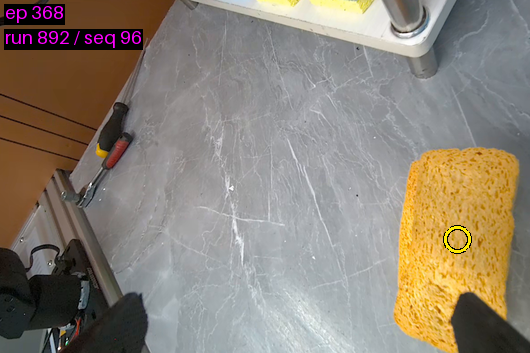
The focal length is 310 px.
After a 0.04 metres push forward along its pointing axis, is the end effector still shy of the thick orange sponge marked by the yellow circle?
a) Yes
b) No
a
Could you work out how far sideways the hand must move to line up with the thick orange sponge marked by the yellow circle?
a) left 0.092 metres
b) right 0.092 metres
b
